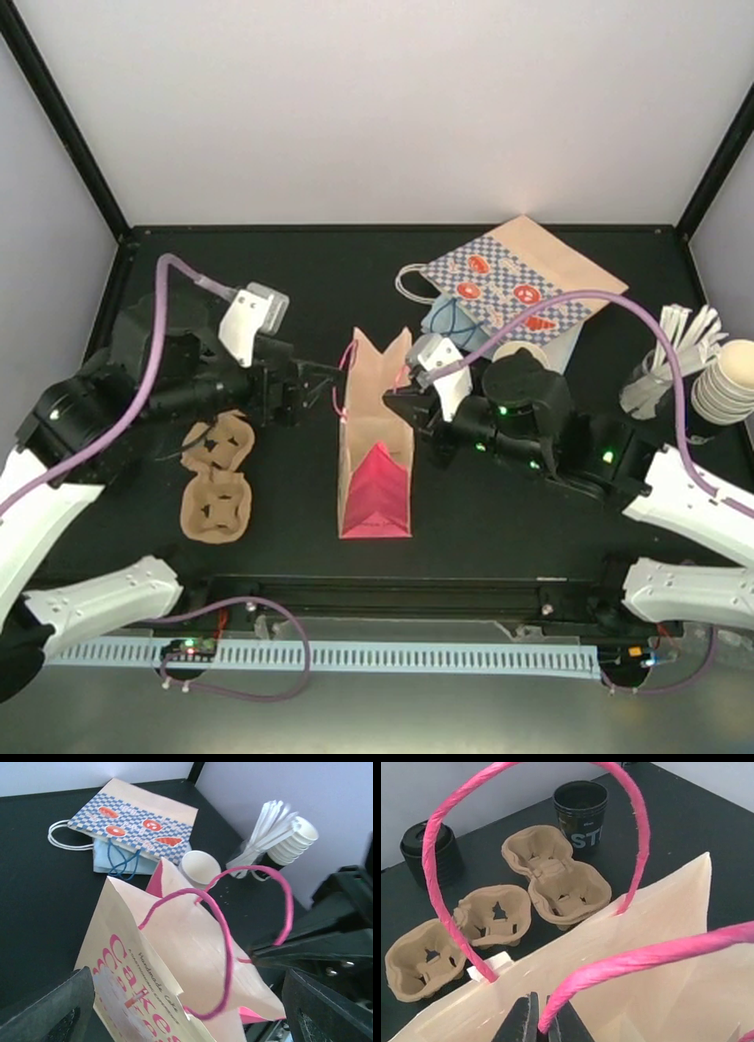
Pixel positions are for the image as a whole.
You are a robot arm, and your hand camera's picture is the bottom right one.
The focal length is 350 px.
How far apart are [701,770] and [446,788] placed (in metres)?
0.529

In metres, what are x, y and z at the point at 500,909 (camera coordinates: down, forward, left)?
(0.012, 0.522, 0.103)

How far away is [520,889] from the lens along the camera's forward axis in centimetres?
50.0

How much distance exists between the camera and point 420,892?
22.36 inches

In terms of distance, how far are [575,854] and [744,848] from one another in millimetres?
285

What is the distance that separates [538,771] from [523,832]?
247mm

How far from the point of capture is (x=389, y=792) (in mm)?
595

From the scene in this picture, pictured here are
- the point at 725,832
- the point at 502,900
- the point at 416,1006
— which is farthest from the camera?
the point at 725,832

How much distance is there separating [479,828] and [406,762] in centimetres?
18.1

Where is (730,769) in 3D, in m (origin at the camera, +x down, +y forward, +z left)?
(-0.257, 0.692, -0.313)

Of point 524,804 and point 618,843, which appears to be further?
point 524,804

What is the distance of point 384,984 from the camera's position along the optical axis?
0.451 m

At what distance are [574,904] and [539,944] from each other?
0.280 feet

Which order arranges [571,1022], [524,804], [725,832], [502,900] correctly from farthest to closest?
[524,804] > [725,832] > [502,900] > [571,1022]

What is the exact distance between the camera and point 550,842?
58.6 centimetres

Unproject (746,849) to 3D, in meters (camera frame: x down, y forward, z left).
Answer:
(-0.088, 0.606, -0.299)

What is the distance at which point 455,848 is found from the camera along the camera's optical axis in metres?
0.562

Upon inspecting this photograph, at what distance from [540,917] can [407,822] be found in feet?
1.163

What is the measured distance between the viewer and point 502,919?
1.686 ft

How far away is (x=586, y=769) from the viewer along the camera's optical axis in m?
0.838

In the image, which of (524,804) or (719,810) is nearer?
(719,810)

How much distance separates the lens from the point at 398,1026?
412 millimetres

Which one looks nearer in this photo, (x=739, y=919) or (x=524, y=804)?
(x=739, y=919)
